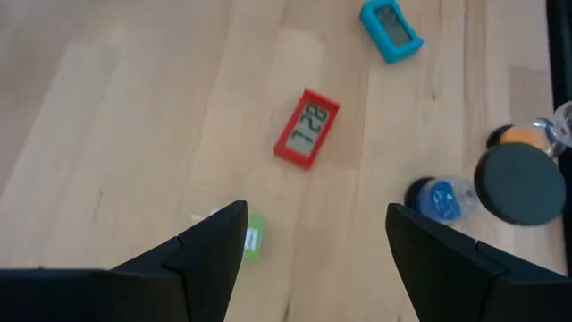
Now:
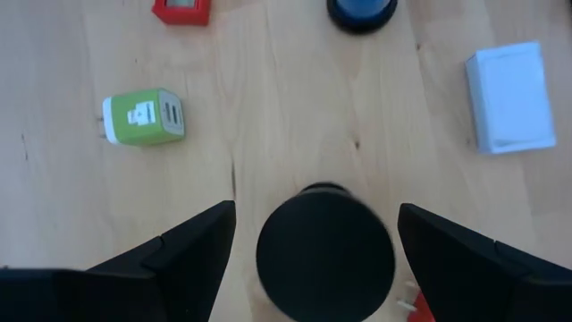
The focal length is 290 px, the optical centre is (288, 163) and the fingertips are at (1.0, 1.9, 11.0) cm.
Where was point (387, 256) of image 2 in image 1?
out of view
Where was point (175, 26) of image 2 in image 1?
[282, 159]
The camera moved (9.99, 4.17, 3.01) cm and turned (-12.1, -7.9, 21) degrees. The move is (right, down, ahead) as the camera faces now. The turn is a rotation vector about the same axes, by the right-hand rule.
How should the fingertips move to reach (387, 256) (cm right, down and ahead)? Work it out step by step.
Match in image 1: out of view, so can't triangulate
Depth by eye ≈ 9.8 cm
Right of the camera = (x - centre x) × depth / focal length = (387 - 288) × 9.8 / 290 = 3.3 cm
Down from the camera = (y - centre y) × depth / focal length = (256 - 163) × 9.8 / 290 = 3.1 cm
Offset = (right, down, depth) - fingertips = (3.3, 3.1, 9.8) - (1.0, 1.9, 11.0) = (2.3, 1.2, -1.2) cm
Between the fingers? maybe
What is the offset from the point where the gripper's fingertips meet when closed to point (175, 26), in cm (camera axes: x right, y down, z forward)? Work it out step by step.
Match in image 1: (282, 159)
Lens distortion: small
Without the rotation = (282, 159) rotated by (12.1, 7.9, -21) degrees = (309, 93)
Shift in x = 309 - 175 = 134 px
Pixels from centre = 309 - 288 = 21 px
Depth = (focal length × move right - pixels from centre × move ahead) / shift = (290 × 9.99 - 21 × 3.01) / 134 = (2897.1 - 63.21) / 134 = 2833.89 / 134 = 21.1 cm
Right of the camera ≈ -8.3 cm
Down from the camera ≈ -10.2 cm
Offset = (right, down, depth) - fingertips = (-8.3, -10.2, 21.1) - (1.0, 1.9, 11.0) = (-9.3, -12.1, 10.1) cm
Between the fingers? no
